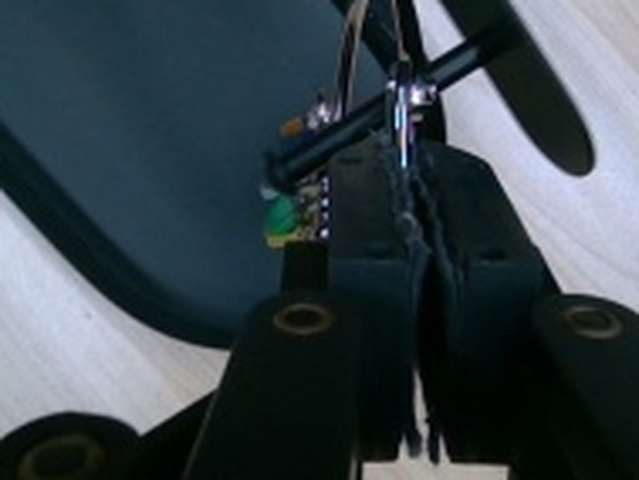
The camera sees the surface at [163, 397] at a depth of 31.2 centimetres.
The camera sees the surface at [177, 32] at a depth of 29.5 centimetres.
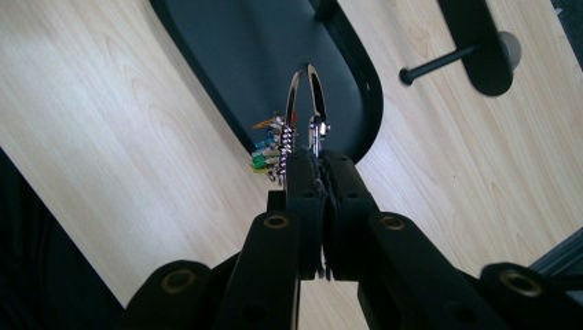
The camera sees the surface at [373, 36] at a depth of 33.0 centimetres.
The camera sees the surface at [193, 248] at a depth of 31.6 centimetres.
